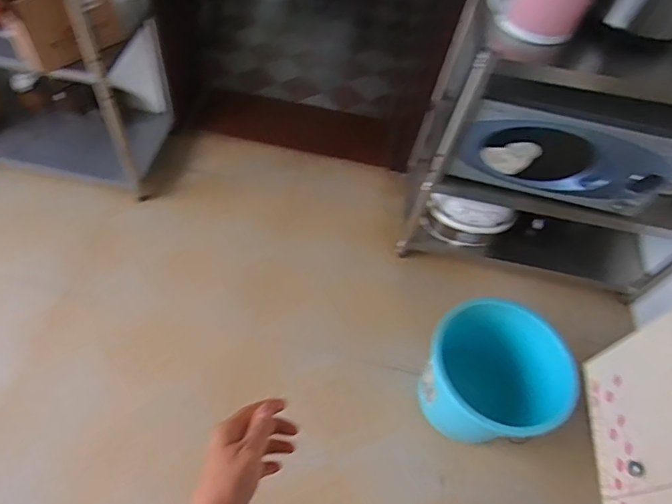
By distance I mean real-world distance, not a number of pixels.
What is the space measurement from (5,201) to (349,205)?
4.207ft

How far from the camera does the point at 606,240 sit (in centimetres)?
154.9

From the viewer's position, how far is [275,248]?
180.3 centimetres

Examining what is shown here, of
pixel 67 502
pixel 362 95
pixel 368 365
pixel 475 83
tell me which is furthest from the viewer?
pixel 362 95

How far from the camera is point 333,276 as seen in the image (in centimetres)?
174.5

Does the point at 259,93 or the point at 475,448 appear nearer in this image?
the point at 475,448

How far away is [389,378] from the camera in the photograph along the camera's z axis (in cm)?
145.8

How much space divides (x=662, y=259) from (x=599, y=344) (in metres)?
0.356

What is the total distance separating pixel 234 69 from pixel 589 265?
5.587ft

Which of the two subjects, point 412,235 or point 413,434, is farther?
point 412,235

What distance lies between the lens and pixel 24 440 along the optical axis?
1.434 m

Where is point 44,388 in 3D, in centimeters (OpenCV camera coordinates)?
(-99.5, 46.4, 155.4)

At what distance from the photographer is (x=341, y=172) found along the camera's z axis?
1780mm

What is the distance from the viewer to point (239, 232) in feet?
5.958

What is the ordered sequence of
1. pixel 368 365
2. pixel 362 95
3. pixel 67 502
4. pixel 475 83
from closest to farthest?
pixel 475 83
pixel 67 502
pixel 368 365
pixel 362 95

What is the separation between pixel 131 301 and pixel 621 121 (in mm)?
1583

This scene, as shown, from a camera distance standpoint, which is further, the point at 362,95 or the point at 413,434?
the point at 362,95

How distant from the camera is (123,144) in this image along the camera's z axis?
147.8cm

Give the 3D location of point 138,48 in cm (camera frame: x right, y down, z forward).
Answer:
(-67.2, -69.2, 157.8)

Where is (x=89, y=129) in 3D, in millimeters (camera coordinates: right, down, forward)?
(-955, -474, 1777)

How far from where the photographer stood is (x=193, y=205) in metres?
1.815

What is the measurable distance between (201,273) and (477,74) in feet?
3.882

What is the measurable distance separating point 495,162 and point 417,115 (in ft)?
2.958
